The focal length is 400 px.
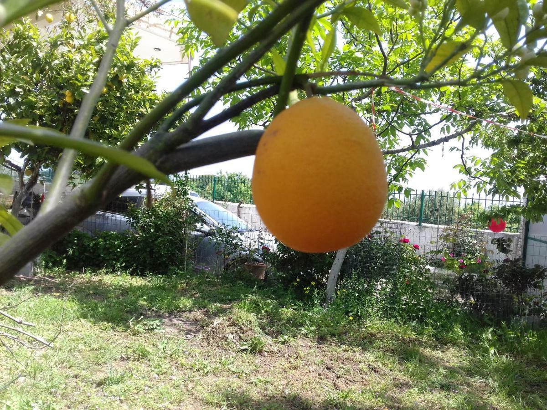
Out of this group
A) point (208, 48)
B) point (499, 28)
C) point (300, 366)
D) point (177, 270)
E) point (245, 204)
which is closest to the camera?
point (499, 28)

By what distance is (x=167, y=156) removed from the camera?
392 millimetres

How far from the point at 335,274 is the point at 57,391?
3470mm

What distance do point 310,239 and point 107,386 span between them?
3.48 m

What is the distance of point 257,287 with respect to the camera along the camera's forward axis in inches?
247

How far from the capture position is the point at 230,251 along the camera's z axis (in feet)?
22.6

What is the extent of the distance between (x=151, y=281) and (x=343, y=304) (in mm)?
3024

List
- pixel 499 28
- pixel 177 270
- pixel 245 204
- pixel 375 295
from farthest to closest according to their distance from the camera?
pixel 245 204 → pixel 177 270 → pixel 375 295 → pixel 499 28

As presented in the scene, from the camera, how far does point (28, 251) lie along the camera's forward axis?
391mm

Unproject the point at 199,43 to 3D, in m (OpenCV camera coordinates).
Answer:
(-0.90, -1.96, 4.91)

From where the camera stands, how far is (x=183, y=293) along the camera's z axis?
5.86m

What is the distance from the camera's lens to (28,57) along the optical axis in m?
4.46

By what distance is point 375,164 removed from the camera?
42cm

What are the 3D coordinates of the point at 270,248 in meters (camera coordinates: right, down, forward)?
(-0.06, 0.76, 6.95)

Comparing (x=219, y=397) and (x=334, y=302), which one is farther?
(x=334, y=302)

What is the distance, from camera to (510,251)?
18.4 feet

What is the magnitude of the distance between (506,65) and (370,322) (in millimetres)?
4825

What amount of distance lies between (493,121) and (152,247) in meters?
5.45

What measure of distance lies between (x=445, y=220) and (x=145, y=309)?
5.10m

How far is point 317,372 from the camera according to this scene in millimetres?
3918

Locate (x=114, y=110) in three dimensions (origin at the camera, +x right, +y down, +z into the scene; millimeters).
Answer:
(-1935, -1158, 4910)

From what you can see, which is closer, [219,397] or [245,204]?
[219,397]

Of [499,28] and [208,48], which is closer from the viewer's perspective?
[499,28]
